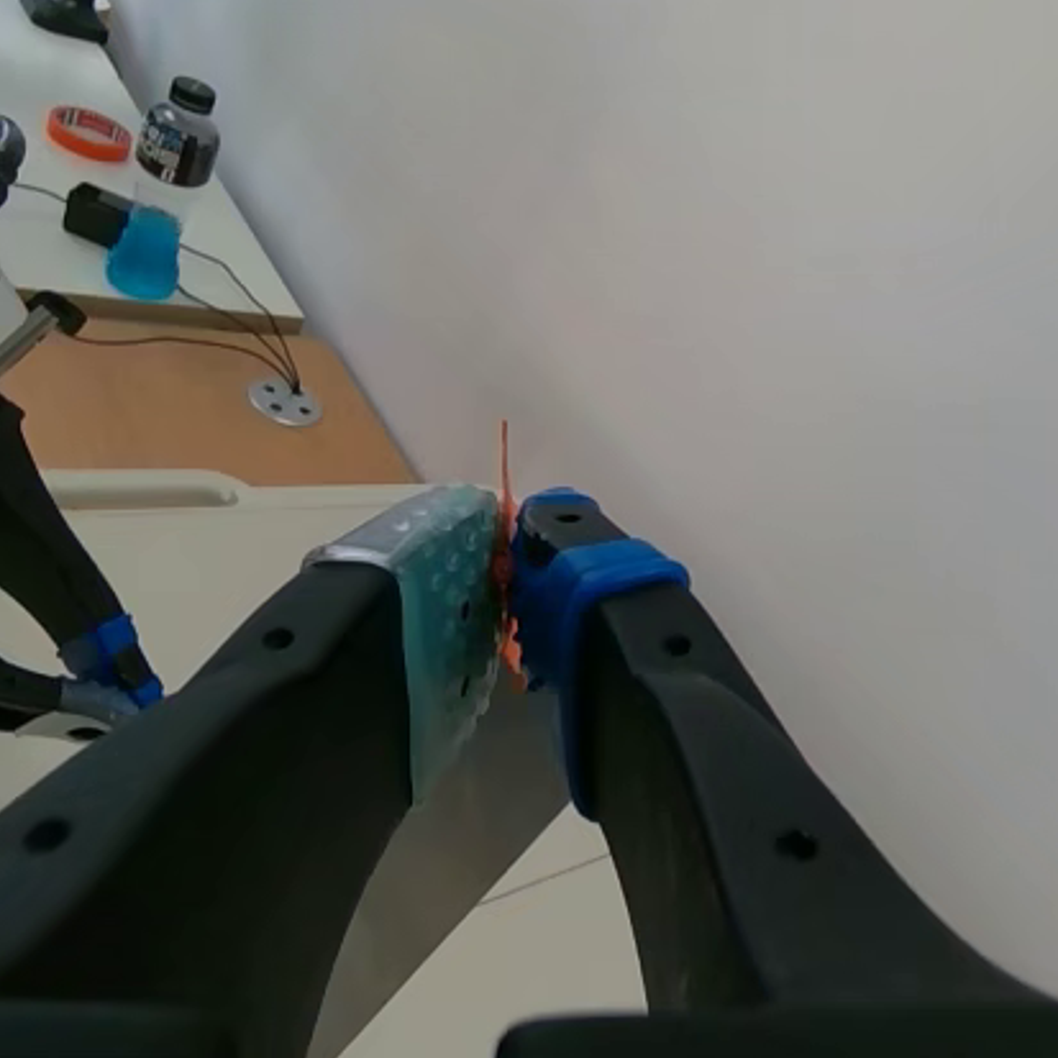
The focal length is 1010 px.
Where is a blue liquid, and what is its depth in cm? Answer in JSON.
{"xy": [142, 265], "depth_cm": 100.9}
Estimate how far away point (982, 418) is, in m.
0.624
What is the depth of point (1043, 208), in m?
0.592
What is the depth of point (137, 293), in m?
1.015
